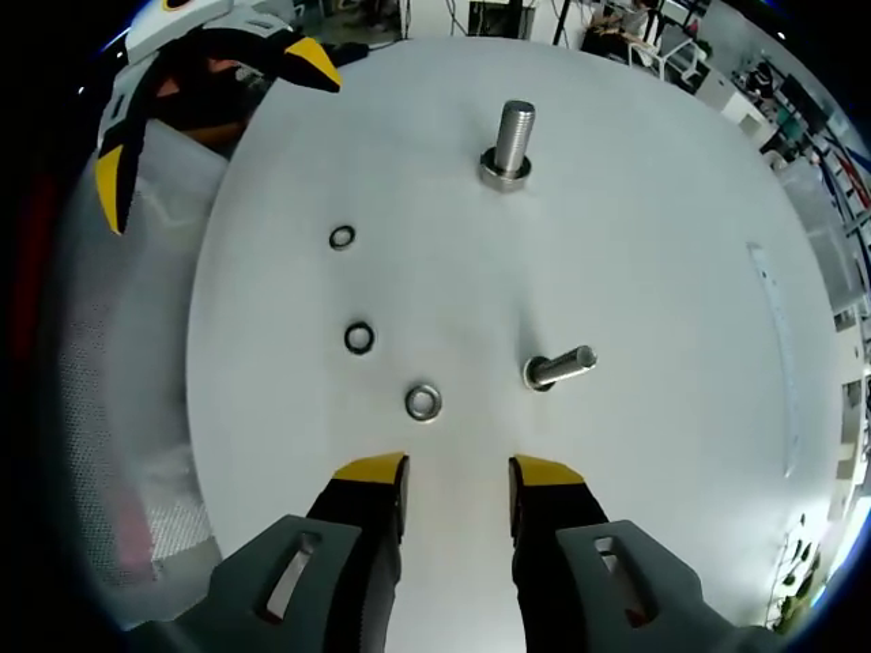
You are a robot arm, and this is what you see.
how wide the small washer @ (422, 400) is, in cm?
1.8 centimeters

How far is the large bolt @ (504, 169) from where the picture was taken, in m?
0.163 meters

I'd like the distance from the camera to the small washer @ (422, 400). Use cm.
14.6 centimeters

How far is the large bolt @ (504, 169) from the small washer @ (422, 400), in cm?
15.0 centimeters

